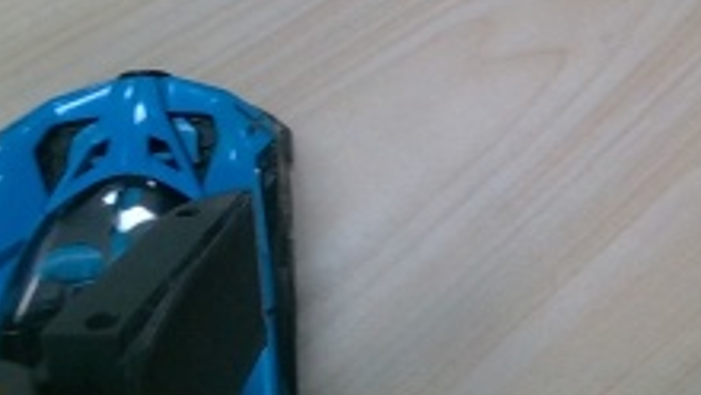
Depth reading at the car seen at (14, 205)? Give it in centimetres.

15.5

how far the spot at (482, 189) from the car seen at (14, 205)
Give it in centimetres.

10.6

How far into the scene is the spot at (654, 281), counting from the camera? Give it in centimetres.

16.7

Estimate how far from the lens the spot at (74, 132) is. Give it in centimetres.

16.1

Where along the depth axis is the spot at (403, 390), counting from the camera? Give it in centimetres.

16.0

What depth does the camera see the spot at (482, 189) at? Give it in centimetres.

17.7

Q: distance between the spot at (361, 183) and the spot at (403, 390)? Give it in centimetres.

5.2

Given the spot at (116, 205) and the spot at (361, 183), return the one closer to the camera.

spot at (116, 205)

